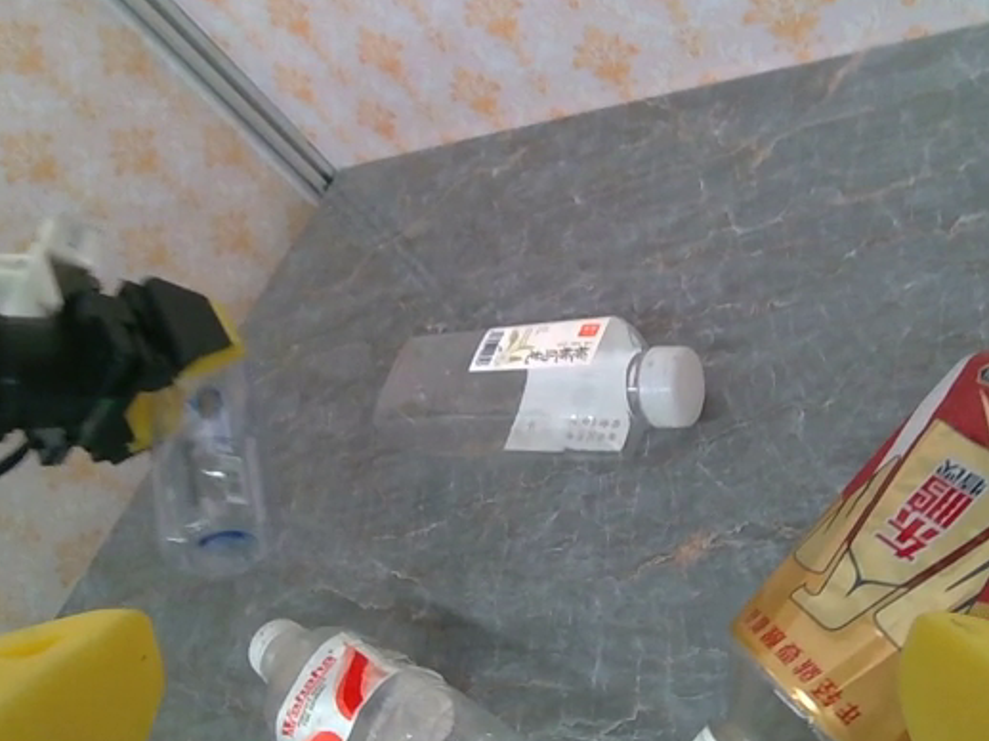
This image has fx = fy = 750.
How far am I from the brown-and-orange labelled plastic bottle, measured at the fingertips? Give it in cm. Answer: 19.6 centimeters
